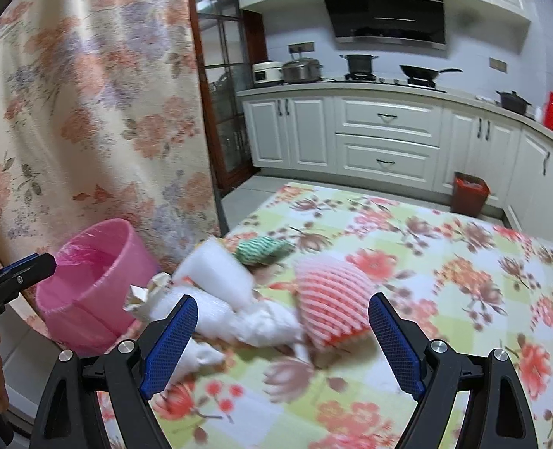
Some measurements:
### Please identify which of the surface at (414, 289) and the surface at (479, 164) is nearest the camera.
the surface at (414, 289)

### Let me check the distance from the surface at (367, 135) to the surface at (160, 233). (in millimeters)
1421 millimeters

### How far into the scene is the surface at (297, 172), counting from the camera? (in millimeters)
1947 millimeters

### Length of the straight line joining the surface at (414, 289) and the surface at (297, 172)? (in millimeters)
1760 millimeters

